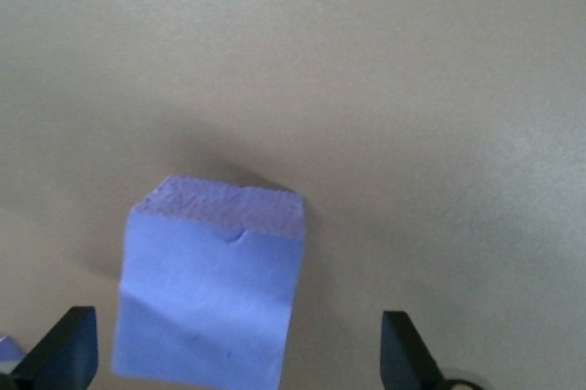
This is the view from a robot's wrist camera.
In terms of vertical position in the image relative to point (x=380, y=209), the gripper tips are further down.
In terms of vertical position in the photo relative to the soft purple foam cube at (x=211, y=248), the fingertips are further down.
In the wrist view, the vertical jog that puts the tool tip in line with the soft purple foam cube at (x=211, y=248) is 0.031 m up.
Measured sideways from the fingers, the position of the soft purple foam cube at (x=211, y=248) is 0.009 m left.
